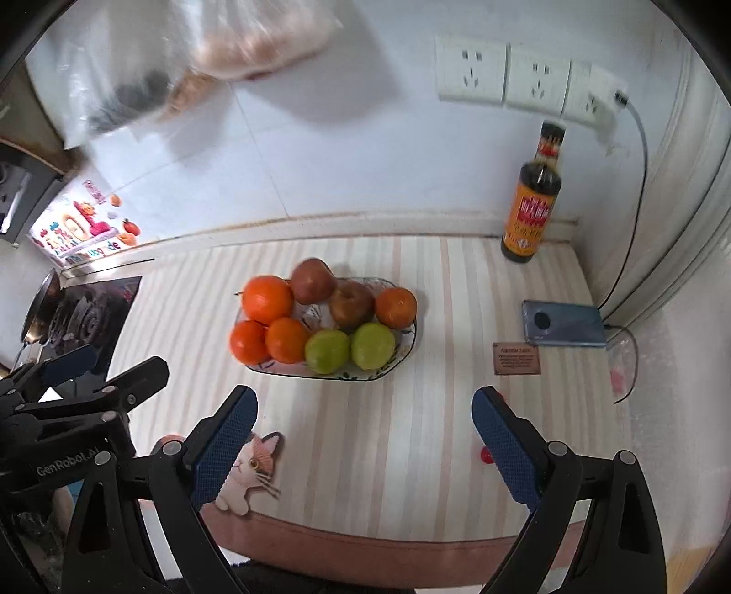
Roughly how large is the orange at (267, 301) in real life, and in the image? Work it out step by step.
True size ≈ 7.0 cm
Opposite edges: (267, 275), (267, 325)
Apparent size = 325 − 275 = 50 px
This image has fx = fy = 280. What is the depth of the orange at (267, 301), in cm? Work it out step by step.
Depth = focal length × true size / apparent size = 280 × 7.0 / 50 = 39.2 cm
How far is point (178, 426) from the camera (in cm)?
37.0
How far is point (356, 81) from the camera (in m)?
0.263
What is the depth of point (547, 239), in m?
0.444
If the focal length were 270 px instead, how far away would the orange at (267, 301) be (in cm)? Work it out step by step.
Depth = focal length × true size / apparent size = 270 × 7.0 / 50 = 37.8 cm
